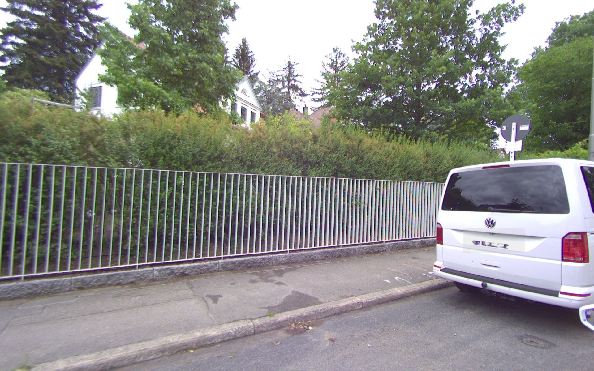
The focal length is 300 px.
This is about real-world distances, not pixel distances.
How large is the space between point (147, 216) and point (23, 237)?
1500 mm

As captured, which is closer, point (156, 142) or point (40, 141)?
point (40, 141)

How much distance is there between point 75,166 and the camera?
4.36 m

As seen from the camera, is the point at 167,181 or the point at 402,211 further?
the point at 402,211

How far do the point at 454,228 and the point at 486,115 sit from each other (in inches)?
430

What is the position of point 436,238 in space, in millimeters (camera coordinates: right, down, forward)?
(2111, 748, 4684)

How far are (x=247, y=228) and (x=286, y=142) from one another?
195 centimetres

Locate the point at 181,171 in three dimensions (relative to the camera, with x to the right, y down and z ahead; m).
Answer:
(-2.03, -0.28, 5.25)

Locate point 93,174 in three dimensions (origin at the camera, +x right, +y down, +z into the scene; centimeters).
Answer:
(-320, -19, 475)

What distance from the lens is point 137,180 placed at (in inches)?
185

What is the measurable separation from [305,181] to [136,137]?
3.21 metres

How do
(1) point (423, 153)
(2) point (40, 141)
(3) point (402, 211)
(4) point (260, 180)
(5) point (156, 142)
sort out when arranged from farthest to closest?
(1) point (423, 153) → (3) point (402, 211) → (4) point (260, 180) → (5) point (156, 142) → (2) point (40, 141)

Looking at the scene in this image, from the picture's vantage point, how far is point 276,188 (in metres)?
5.97

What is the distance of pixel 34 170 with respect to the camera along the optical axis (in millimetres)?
4337

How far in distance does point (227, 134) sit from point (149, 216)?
1.92 metres

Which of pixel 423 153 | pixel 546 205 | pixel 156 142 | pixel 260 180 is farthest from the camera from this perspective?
pixel 423 153

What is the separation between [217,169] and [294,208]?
2066 millimetres

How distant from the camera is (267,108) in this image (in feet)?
20.8

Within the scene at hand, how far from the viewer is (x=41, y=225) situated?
4275 millimetres

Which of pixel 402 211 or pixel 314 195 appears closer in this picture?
pixel 314 195

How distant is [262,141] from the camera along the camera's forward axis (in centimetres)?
609

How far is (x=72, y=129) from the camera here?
4.41 m

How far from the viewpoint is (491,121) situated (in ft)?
50.4
